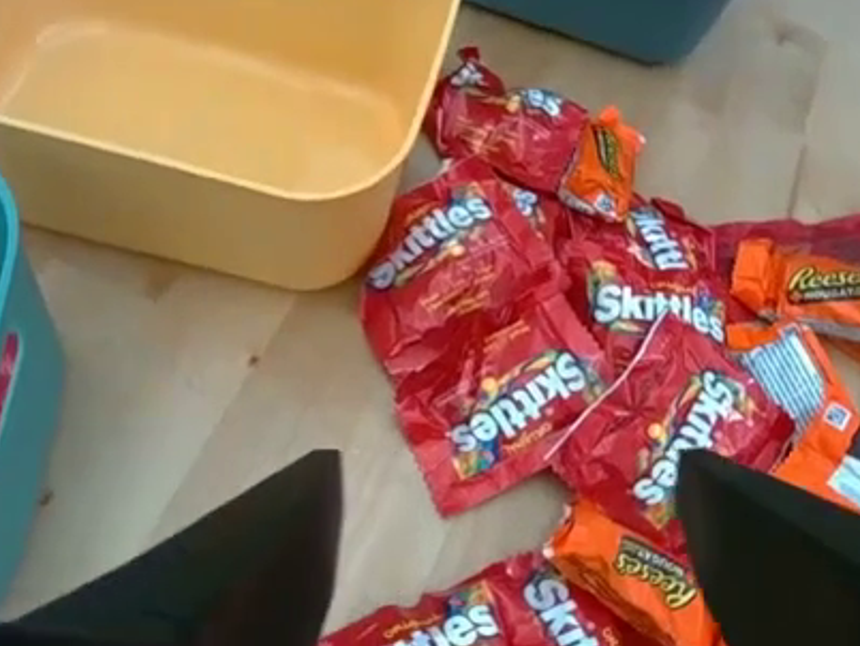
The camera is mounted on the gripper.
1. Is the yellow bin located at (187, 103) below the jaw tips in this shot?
no
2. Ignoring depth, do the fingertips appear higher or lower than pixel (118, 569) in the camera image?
higher
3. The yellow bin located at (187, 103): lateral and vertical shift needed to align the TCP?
left 13.3 cm, up 6.0 cm
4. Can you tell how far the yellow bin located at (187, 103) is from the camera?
about 31.7 cm
